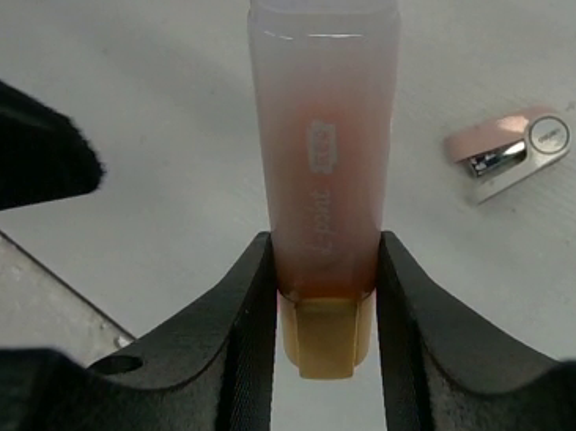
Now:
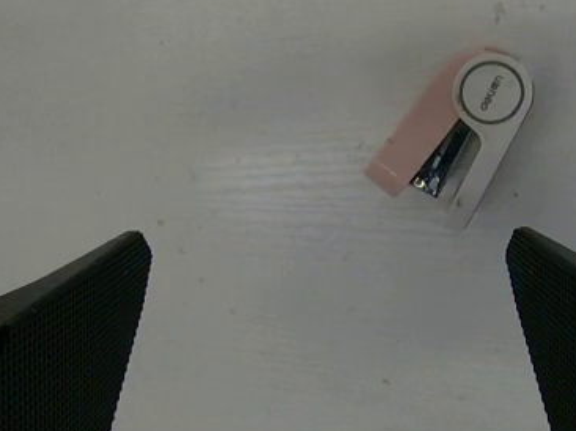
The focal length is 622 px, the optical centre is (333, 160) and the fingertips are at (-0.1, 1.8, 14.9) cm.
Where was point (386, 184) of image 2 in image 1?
[451, 152]
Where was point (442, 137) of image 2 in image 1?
[506, 142]
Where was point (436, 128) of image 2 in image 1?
[506, 136]
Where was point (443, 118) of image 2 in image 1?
[514, 132]
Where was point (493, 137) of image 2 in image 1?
[534, 158]
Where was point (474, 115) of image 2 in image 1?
[532, 141]
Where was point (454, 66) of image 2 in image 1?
[537, 111]
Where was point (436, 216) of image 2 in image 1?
[460, 193]
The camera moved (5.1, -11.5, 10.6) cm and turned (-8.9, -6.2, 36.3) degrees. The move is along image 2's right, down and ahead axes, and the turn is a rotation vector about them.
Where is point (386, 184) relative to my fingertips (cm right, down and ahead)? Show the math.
Match in image 1: (451, 152)
Lens distortion: small
Corrected for the turn = (451, 152) rotated by (8.9, 6.2, -36.3) degrees = (462, -34)
Shift in y = -34 - 184 = -218 px
Pixels from centre = -34 - 160 = -194 px
Depth = (focal length × move down - pixels from centre × move ahead) / shift = (622 × (-11.5) - (-194) × 10.6) / (-218) = (-7153 - (-2056.4)) / (-218) = -5096.6 / (-218) = 23.4 cm
Right of the camera = (x - centre x) × depth / focal length = (386 - 333) × 23.4 / 622 = 2.0 cm
Down from the camera = (y - centre y) × depth / focal length = (184 - 160) × 23.4 / 622 = 0.9 cm
From the fingertips = (right, down, depth) - fingertips = (2.0, 0.9, 23.4) - (-0.1, 1.8, 14.9) = (2.1, -0.9, 8.5) cm
Would closing now pinch that exact spot? no
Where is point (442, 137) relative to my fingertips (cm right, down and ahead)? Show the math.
Match in image 1: (506, 142)
Lens distortion: small
Corrected for the turn = (506, 142) rotated by (8.9, 6.2, -36.3) degrees = (504, -80)
Shift in y = -80 - 137 = -217 px
Pixels from centre = -80 - 160 = -240 px
Depth = (focal length × move down - pixels from centre × move ahead) / shift = (622 × (-11.5) - (-240) × 10.6) / (-217) = (-7153 - (-2544)) / (-217) = -4609 / (-217) = 21.2 cm
Right of the camera = (x - centre x) × depth / focal length = (442 - 333) × 21.2 / 622 = 3.7 cm
Down from the camera = (y - centre y) × depth / focal length = (137 - 160) × 21.2 / 622 = -0.8 cm
From the fingertips = (right, down, depth) - fingertips = (3.7, -0.8, 21.2) - (-0.1, 1.8, 14.9) = (3.8, -2.6, 6.3) cm
Would closing now pinch that exact spot? no
